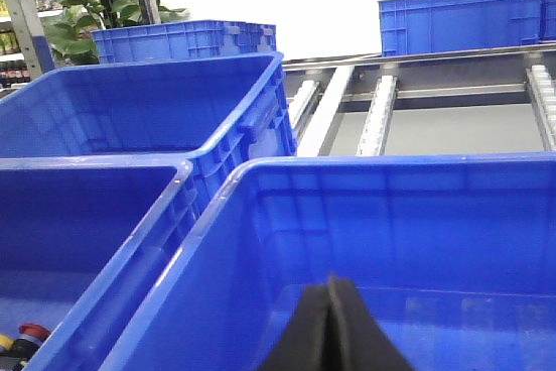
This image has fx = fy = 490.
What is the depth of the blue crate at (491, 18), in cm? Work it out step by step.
True size ≈ 41.3 cm
Opposite edges: (381, 29), (538, 13)
Size in pixels = sqrt((538 - 381)^2 + (29 - 13)^2) = 158 px
Depth = focal length * true size / size in pixels = 490 * 41.3 / 158 = 128.1 cm
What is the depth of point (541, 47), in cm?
102.7
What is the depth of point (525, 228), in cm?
45.1
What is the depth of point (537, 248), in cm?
46.1
